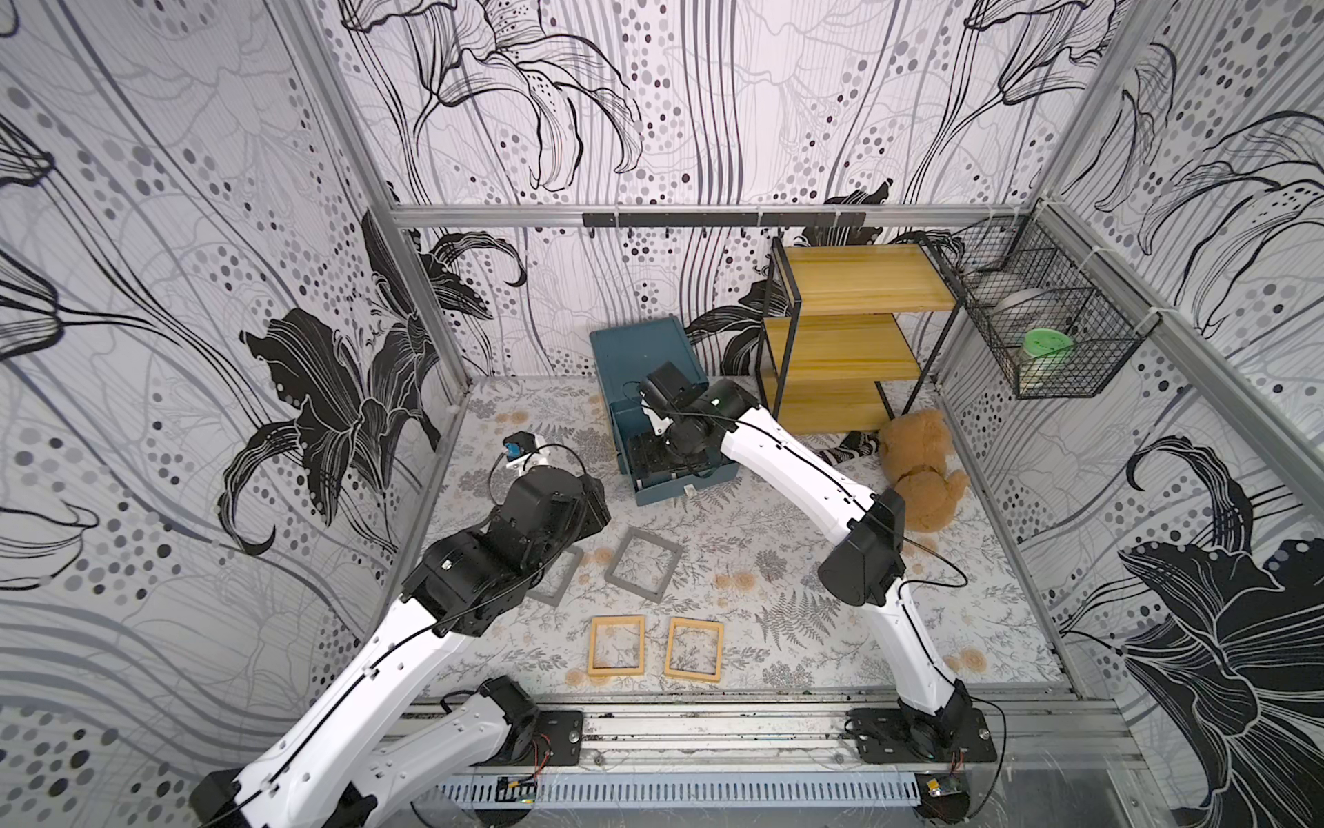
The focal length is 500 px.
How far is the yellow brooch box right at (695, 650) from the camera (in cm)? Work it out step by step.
Edge pixels: (667, 650), (723, 650)
Actual size ≈ 9.3 cm
Size in the image = 723 - 667 = 56 px
Distance from the camera = focal length × actual size / size in the image = 500 × 9.3 / 56 = 83.0 cm
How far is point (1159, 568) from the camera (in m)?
0.707
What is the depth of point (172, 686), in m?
0.567
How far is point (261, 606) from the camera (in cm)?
68.7
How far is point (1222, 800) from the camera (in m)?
0.627
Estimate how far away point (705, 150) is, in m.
0.871
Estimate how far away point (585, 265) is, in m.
1.041
